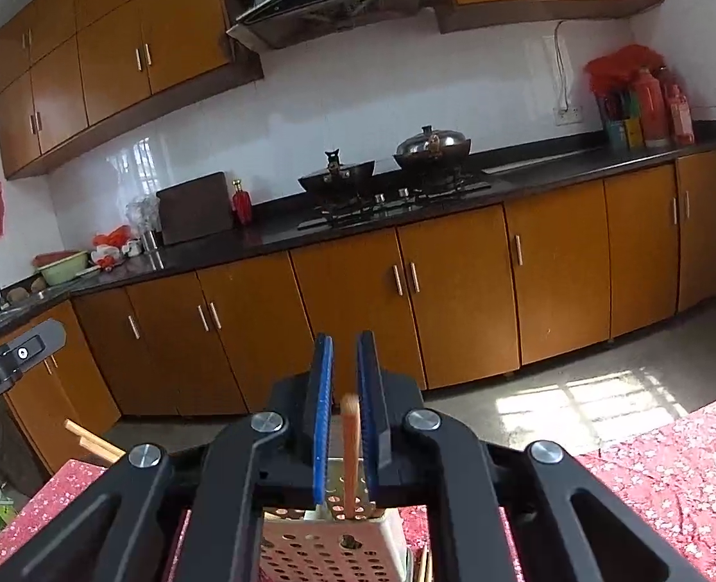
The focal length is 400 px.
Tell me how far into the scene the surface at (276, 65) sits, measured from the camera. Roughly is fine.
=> 5 ft.
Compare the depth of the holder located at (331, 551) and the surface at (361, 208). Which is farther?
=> The surface at (361, 208).
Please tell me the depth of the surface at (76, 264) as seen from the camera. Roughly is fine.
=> 6 ft.
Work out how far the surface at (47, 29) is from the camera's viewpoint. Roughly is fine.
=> 4 ft.
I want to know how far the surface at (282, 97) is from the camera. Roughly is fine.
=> 6 ft.
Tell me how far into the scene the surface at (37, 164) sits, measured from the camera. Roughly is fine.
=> 5 ft.
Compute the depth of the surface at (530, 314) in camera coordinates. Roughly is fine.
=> 5 ft.
